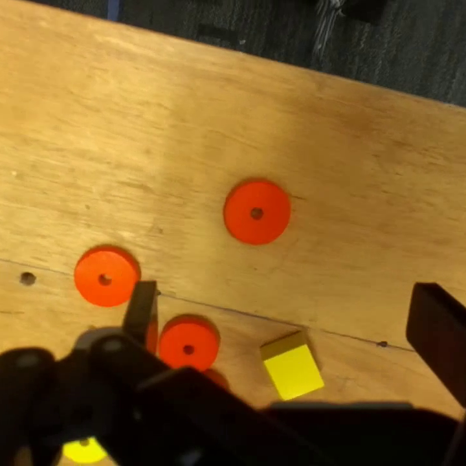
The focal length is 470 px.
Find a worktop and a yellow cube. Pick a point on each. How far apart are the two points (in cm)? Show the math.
Worktop: at (169, 135), depth ≈ 25.5 cm
Yellow cube: at (292, 367), depth ≈ 28.2 cm
Offset in the image plane ≈ 15.1 cm
Depth offset = 28.2 - 25.5 = 2.7 cm
Straight-line distance = √(offset in the image plane² + depth offset²) = √(15.1² + 2.7²) = 15.3 cm
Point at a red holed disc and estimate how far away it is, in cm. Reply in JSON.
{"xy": [189, 340], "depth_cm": 28.4}
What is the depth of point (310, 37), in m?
1.039
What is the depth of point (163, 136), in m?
0.255
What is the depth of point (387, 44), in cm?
104.2
